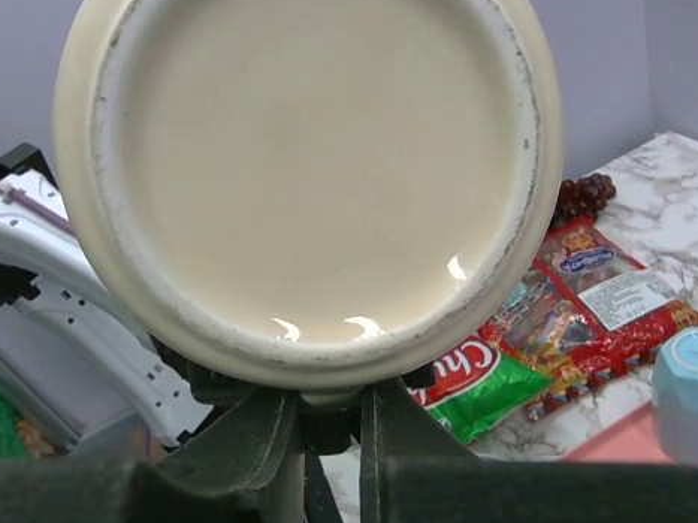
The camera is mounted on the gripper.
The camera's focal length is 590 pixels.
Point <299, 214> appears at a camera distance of 3.8 in.
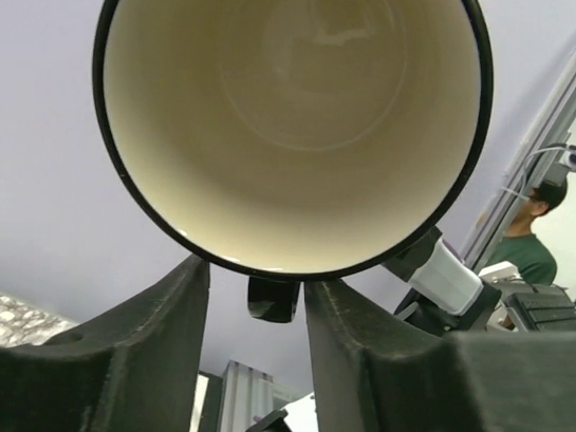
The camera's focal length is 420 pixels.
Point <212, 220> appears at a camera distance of 5.0 in.
